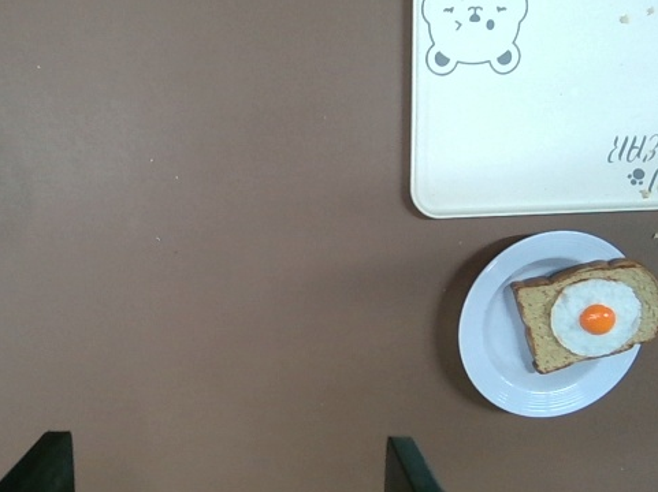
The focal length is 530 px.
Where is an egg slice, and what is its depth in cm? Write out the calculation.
Pixel: (595, 313)
Endpoints: (551, 317), (639, 317)
Span in the image = 639 − 551 = 88 px
True span ≈ 9.8 cm
Depth = focal length × true span ÷ span in the image = 530 × 9.8 ÷ 88 = 59.0 cm
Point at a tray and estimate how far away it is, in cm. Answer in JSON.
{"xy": [556, 67], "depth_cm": 57.6}
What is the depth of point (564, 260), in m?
0.59
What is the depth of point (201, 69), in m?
0.56
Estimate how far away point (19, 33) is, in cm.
54.2
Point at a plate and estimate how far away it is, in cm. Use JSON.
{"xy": [495, 354], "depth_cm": 61.6}
